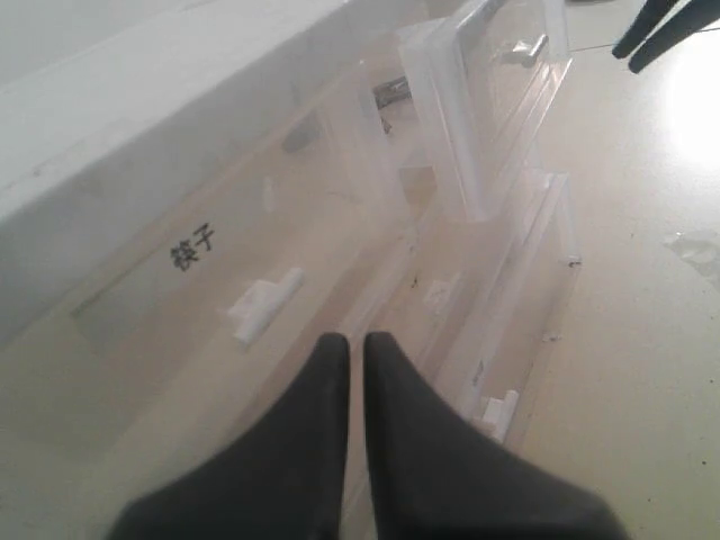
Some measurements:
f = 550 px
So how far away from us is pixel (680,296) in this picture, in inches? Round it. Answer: About 13 inches
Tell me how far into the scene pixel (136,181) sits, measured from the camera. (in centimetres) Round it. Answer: About 12 centimetres
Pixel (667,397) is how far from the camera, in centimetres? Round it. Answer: About 28 centimetres
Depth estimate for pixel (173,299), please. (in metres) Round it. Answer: About 0.13 metres
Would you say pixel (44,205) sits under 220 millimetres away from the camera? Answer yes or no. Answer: Yes
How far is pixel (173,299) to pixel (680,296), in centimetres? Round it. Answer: About 31 centimetres
